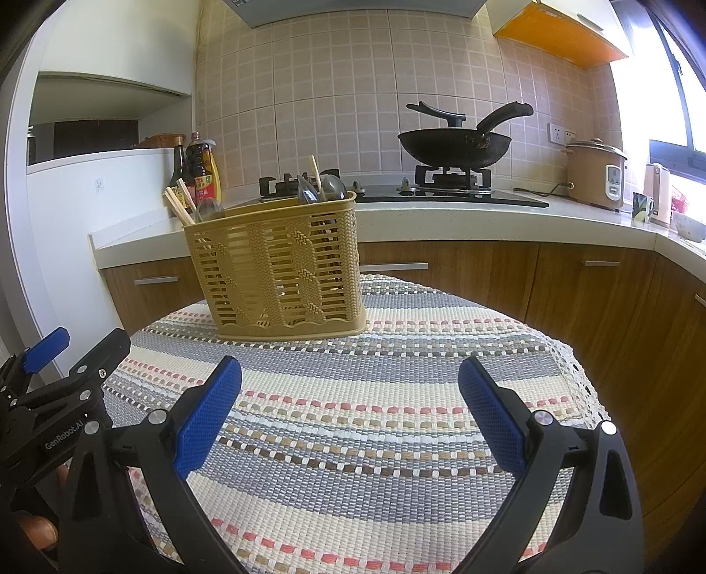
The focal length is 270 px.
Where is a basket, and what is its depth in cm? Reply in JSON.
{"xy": [278, 272], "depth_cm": 26.5}
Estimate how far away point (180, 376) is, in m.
0.247
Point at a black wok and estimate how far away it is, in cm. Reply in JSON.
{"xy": [454, 146], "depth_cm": 53.4}
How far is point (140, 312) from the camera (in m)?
0.523
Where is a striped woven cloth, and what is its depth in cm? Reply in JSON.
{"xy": [351, 457], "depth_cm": 16.6}
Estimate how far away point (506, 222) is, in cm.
38.5
